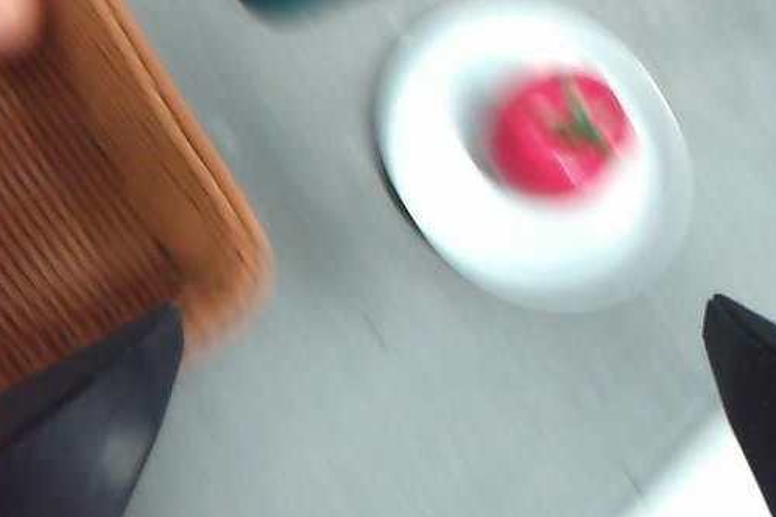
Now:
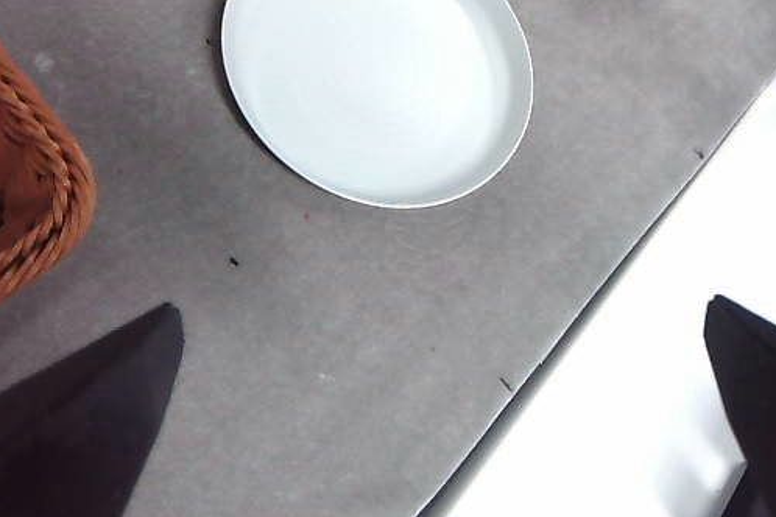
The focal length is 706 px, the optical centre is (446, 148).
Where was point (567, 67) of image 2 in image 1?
[720, 165]
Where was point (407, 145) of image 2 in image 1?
[551, 235]
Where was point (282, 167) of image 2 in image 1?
[429, 247]
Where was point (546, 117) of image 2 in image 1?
[695, 216]
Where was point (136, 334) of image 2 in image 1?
on the gripper
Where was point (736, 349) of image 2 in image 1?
on the gripper
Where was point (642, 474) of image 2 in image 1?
out of view
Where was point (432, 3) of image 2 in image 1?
hidden
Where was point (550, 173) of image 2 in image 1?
[698, 276]
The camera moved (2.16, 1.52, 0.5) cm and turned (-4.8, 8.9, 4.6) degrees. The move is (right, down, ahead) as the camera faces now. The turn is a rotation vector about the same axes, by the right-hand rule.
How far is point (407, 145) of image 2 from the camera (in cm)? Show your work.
In image 1: (551, 235)
Lens distortion: small
Without the rotation = (551, 235) rotated by (4.8, -8.9, -4.6) degrees = (444, 171)
Disparity in x = 444 - 407 = 37 px
Pixels from centre = 444 - 446 = -2 px
Depth = (focal length * move right - pixels from centre * move ahead) / disparity = (706 * 2.16 - (-2) * 0.5) / 37 = (1524.96 - (-1)) / 37 = 1525.96 / 37 = 41.2 cm
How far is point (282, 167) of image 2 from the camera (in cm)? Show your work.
In image 1: (429, 247)
Lens distortion: small
Without the rotation = (429, 247) rotated by (4.8, -8.9, -4.6) degrees = (324, 194)
Disparity in x = 324 - 282 = 42 px
Pixels from centre = 324 - 446 = -122 px
Depth = (focal length * move right - pixels from centre * move ahead) / disparity = (706 * 2.16 - (-122) * 0.5) / 42 = (1524.96 - (-61)) / 42 = 1585.96 / 42 = 37.8 cm
